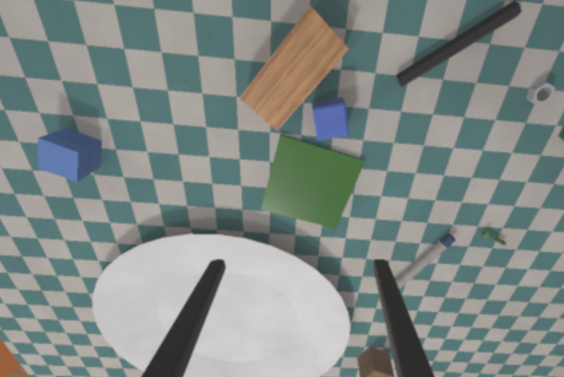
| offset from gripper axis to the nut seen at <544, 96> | 16.4 cm to the right, 4.8 cm up |
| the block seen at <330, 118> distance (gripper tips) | 10.1 cm |
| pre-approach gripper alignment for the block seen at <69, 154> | 16.1 cm to the left, 1.5 cm up |
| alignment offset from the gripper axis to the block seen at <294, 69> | 0.7 cm to the left, 6.7 cm up |
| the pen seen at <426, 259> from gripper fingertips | 18.0 cm |
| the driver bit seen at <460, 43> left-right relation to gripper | right |
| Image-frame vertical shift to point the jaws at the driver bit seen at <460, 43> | up |
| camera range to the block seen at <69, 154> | 18.8 cm |
